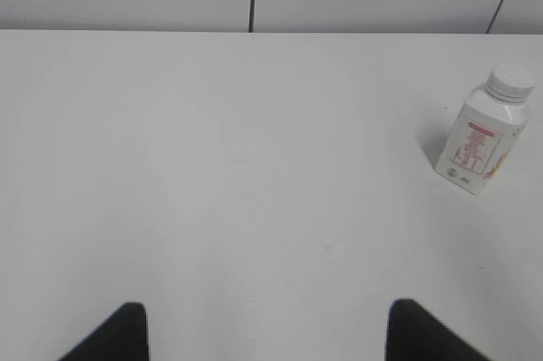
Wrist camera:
1. Looking at this wrist camera image, in which direction, left or right, would the bottle have to be shifted to sit in line with the gripper? Answer in JSON.
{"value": "left"}
2. Which way should the gripper move sideways to get away from the cap at pixel (509, 84), left or right? Answer in JSON.
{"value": "left"}
3. Which vertical direction in the image takes the gripper toward the cap at pixel (509, 84), down or up? Answer in JSON.
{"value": "up"}
